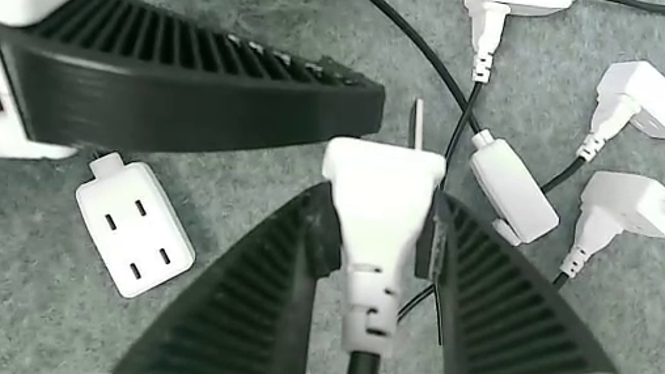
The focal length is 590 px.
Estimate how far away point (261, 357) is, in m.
0.09
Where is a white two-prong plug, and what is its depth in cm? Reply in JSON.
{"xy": [377, 171], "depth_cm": 12.9}
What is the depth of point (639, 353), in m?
0.33
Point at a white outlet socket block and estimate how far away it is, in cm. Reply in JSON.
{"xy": [132, 224], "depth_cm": 24.0}
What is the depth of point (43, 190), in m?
0.25
